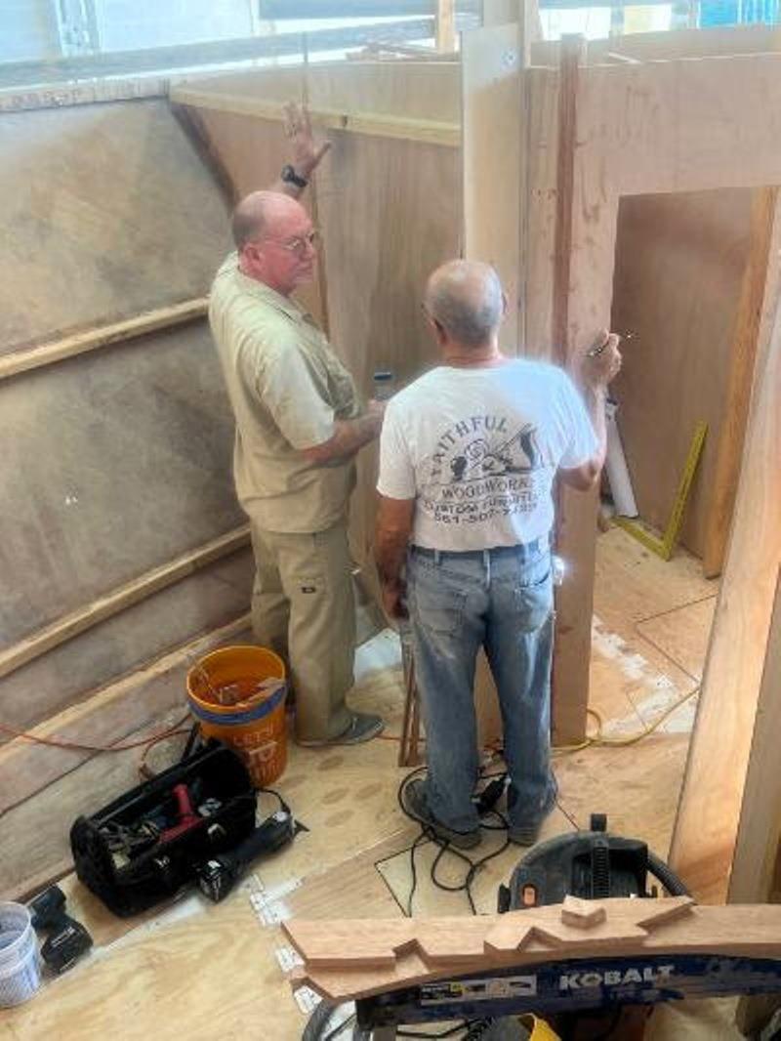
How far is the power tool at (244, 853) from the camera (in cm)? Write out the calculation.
Opposite edges: (201, 893), (293, 816)
Physical span across the line of sight: about 35.6 cm
Span in the image = sqrt((293 - 201)^2 + (893 - 816)^2) = 120 px
Focal length: about 880 px
Depth = focal length * physical span / span in the image = 880 * 35.6 / 120 = 261.1 cm
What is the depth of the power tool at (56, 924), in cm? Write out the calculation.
Opposite edges: (33, 897), (75, 965)
Physical span across the line of sight: about 21.9 cm
Span in the image = sqrt((75 - 33)^2 + (965 - 897)^2) = 80 px
Depth = focal length * physical span / span in the image = 880 * 21.9 / 80 = 240.9 cm
